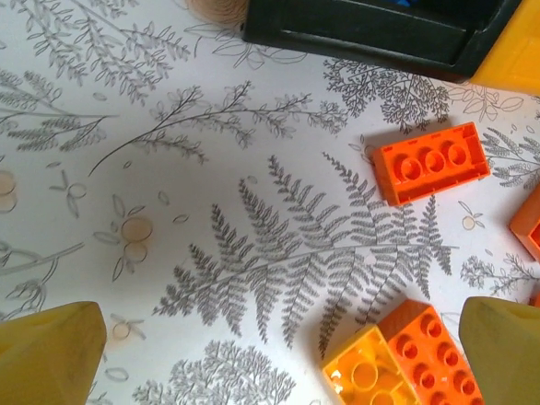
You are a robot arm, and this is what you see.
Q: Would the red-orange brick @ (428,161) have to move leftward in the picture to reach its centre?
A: yes
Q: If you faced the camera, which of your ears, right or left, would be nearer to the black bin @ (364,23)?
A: left
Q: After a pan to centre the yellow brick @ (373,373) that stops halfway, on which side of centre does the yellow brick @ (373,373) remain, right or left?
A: right
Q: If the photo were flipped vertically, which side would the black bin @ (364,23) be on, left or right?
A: right
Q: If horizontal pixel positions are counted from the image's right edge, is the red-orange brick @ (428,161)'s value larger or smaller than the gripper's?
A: smaller
